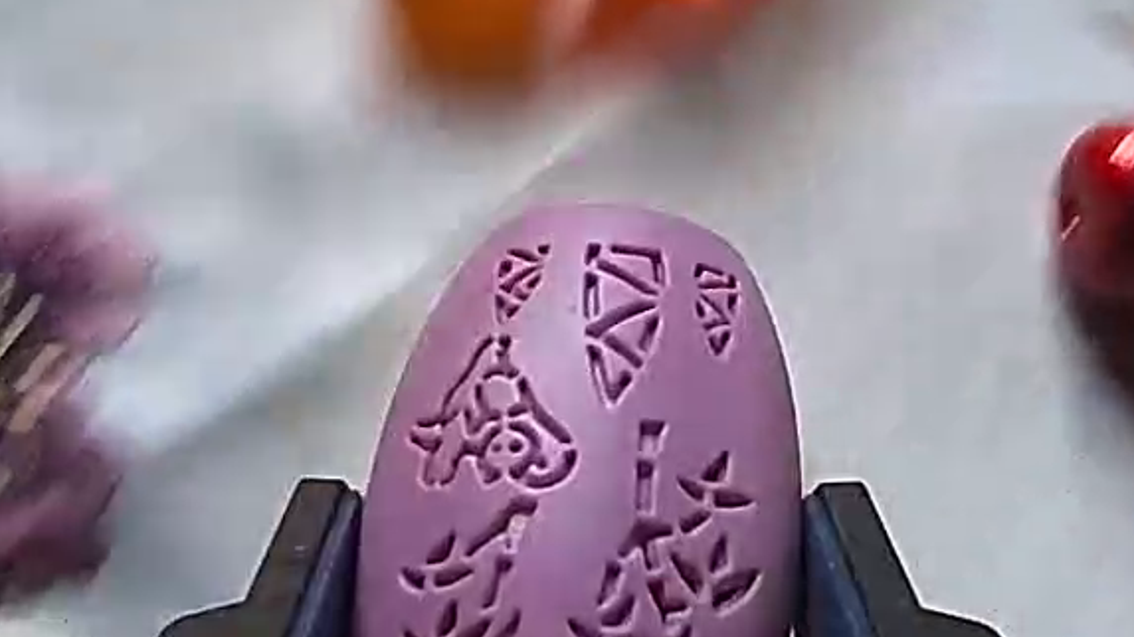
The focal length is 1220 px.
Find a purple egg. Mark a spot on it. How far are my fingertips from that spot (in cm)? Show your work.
Where the fingertips would meet: at (571, 505), depth ≈ 13.1 cm
Purple egg: at (580, 497), depth ≈ 10.2 cm
Forward = object depth - fingertip depth = 10.2 - 13.1 = -2.9 cm
Right of the fingertips ≈ 0.1 cm
Down from the fingertips ≈ -0.8 cm
Total distance = √(forward² + right² + down²) = √((-2.9)² + 0.1² + (-0.8)²) = 3.0 cm
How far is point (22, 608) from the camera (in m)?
0.123
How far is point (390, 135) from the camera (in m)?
0.163
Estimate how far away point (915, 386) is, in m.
0.151
